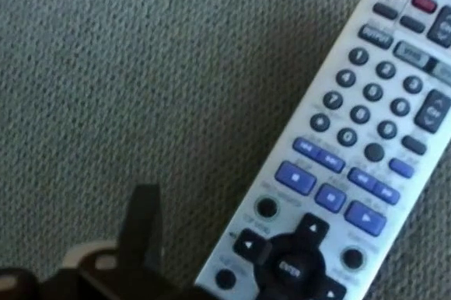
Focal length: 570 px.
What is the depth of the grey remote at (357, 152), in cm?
19.6
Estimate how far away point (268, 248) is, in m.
0.204
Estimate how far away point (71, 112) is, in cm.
23.2
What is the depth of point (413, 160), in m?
0.198
